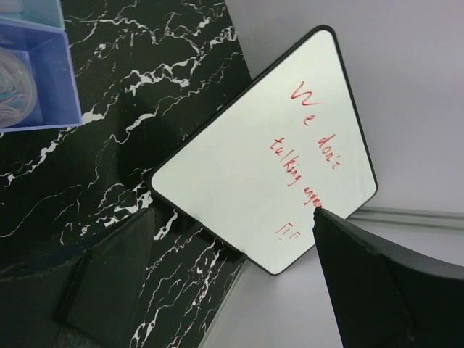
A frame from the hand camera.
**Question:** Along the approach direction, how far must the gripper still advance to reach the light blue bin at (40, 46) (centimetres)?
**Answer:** Roughly 15.9 cm.

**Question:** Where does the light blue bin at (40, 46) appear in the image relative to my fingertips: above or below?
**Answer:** Above.

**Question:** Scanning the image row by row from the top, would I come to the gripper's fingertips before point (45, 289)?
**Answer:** Yes.

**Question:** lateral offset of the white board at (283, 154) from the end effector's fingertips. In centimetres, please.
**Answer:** Right by 7.4 cm.

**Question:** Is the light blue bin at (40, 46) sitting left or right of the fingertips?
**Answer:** Left.

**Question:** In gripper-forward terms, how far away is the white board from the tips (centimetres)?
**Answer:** Roughly 21.6 cm.

